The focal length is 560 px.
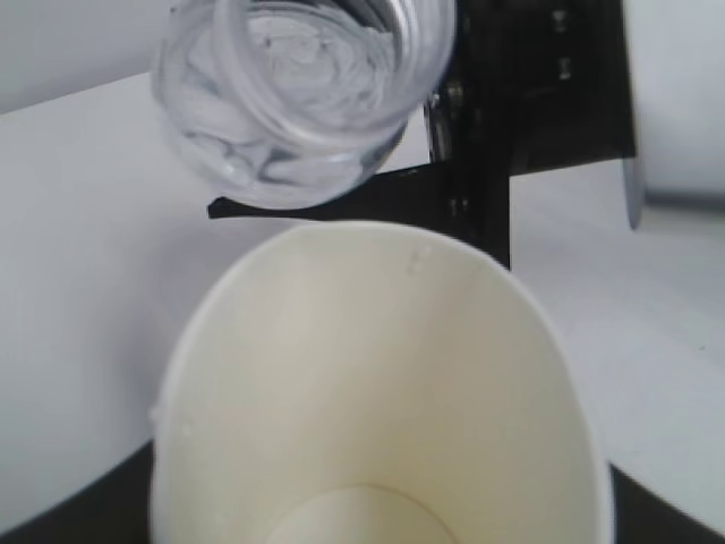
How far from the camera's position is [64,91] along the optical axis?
0.436 m

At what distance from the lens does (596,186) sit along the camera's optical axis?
41.8 centimetres

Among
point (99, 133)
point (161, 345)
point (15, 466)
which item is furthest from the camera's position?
point (99, 133)

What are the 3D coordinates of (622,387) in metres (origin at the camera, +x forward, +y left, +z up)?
(0.290, -0.134, -0.069)

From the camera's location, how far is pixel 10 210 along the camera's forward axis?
1.088 ft

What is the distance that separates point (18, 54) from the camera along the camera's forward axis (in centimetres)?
39.9

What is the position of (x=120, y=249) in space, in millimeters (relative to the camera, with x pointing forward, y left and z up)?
(318, 137, 2)

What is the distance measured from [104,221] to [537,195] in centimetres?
28.8

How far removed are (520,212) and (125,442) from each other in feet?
0.913

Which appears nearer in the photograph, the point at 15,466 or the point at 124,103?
the point at 15,466

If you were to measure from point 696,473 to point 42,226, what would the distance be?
1.198 ft

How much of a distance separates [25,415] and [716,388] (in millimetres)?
336

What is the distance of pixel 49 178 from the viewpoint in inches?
13.99

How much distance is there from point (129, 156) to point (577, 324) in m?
0.305

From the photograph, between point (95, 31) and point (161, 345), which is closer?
point (161, 345)

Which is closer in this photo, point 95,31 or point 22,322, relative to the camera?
point 22,322

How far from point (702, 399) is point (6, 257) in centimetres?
37.6

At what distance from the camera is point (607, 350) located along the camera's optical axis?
30.6 centimetres

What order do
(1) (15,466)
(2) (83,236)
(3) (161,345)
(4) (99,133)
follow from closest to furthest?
1. (1) (15,466)
2. (3) (161,345)
3. (2) (83,236)
4. (4) (99,133)

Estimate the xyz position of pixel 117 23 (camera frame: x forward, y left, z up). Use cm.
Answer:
(43.8, 19.1, 17.9)

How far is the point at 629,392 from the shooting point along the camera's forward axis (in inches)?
11.33

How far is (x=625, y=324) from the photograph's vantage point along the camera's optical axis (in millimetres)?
321

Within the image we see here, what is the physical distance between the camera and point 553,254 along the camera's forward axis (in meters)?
0.358
